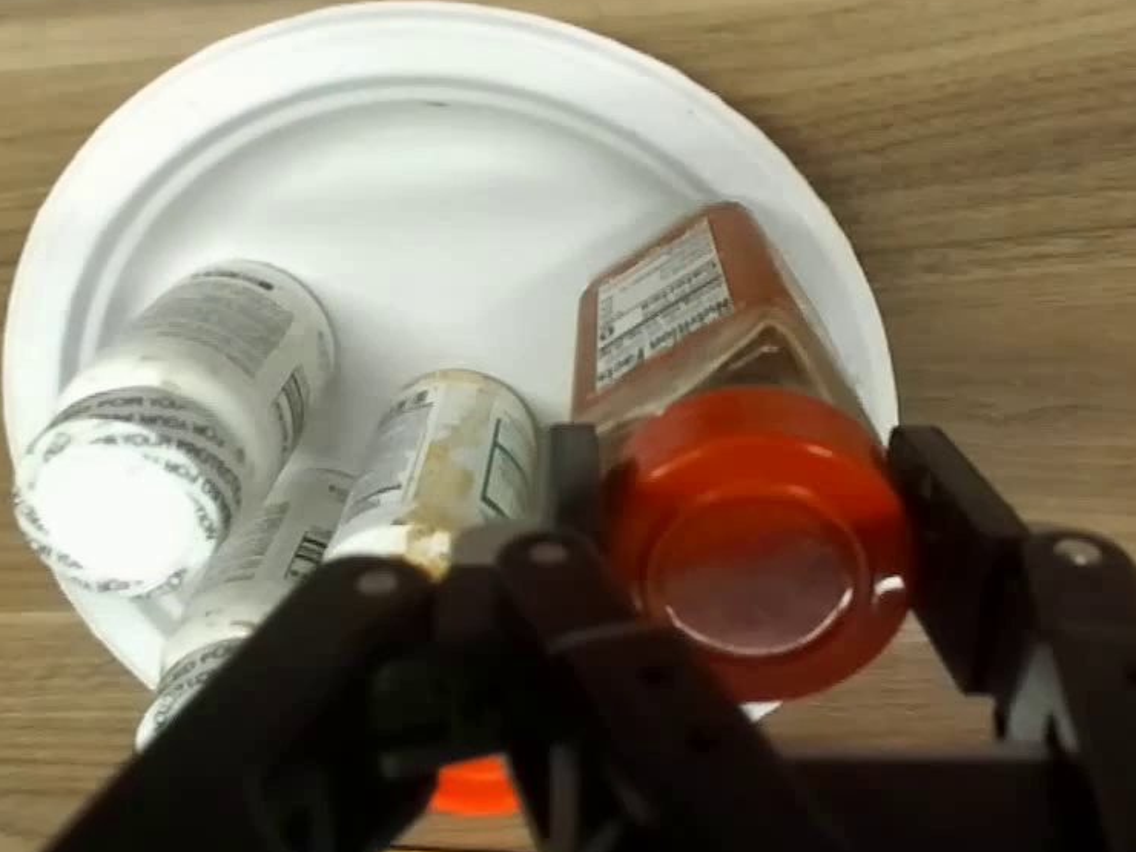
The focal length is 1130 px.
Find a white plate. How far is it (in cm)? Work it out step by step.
Location: (432, 152)
Edge pixels: (19, 263), (821, 201)
Size in pixels = √((821 - 19)² + (263 - 201)²) = 804 px
Real size ≈ 18.3 cm
Distance = focal length × real size / size in pixels = 1130 × 18.3 / 804 = 25.7 cm
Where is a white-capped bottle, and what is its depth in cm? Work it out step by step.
Location: (165, 444)
Edge pixels: (97, 358), (258, 498)
Size in pixels = √((258 - 97)² + (498 - 358)²) = 213 px
Real size ≈ 4.2 cm
Distance = focal length × real size / size in pixels = 1130 × 4.2 / 213 = 22.3 cm
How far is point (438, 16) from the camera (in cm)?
23.4
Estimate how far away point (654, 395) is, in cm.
17.1
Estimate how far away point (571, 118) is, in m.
0.245
